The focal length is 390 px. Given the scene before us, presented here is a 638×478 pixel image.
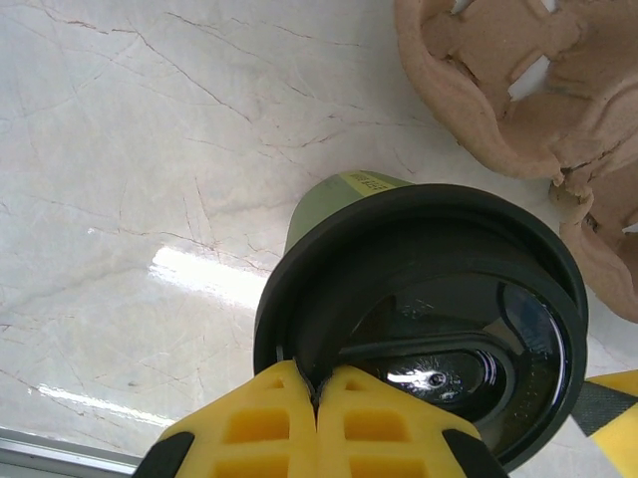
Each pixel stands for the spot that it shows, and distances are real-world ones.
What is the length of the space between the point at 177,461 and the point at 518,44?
0.207 metres

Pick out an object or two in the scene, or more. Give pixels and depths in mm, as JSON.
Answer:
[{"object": "brown pulp cup carrier", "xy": [517, 89], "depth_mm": 186}]

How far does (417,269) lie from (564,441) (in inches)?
10.94

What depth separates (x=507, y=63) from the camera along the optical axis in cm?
18.1

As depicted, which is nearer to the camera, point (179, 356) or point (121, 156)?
point (121, 156)

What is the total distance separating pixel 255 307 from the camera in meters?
0.215

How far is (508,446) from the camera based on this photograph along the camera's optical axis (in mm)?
107

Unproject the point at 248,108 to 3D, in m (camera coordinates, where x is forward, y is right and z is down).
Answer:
(0.180, -0.030, -0.061)

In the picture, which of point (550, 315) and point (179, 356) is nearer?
point (550, 315)

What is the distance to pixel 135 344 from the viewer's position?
8.52 inches

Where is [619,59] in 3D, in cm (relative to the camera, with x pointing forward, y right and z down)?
(15.8, 12.5, -7.4)

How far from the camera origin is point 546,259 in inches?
3.81

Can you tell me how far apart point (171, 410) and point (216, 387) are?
3.2 centimetres

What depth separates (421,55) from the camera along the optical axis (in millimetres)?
138

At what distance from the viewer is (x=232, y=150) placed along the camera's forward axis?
0.610 ft

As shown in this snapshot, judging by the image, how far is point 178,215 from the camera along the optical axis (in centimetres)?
19.4

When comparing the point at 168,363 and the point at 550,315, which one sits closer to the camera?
the point at 550,315

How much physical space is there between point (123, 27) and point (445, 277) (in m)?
0.169
